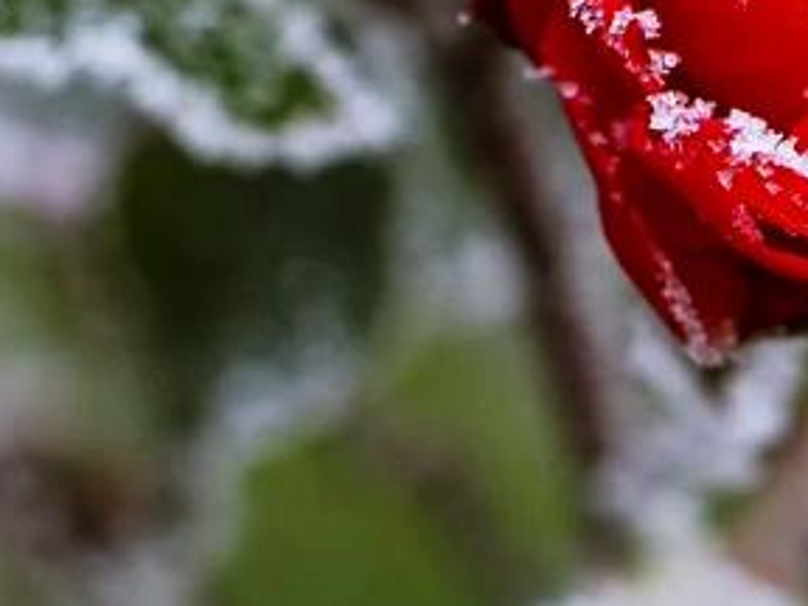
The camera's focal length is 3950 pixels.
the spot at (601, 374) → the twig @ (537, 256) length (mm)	10
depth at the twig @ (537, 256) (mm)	246
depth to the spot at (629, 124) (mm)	186
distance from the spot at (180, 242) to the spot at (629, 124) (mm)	87
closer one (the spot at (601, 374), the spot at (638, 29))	spot at (638, 29)
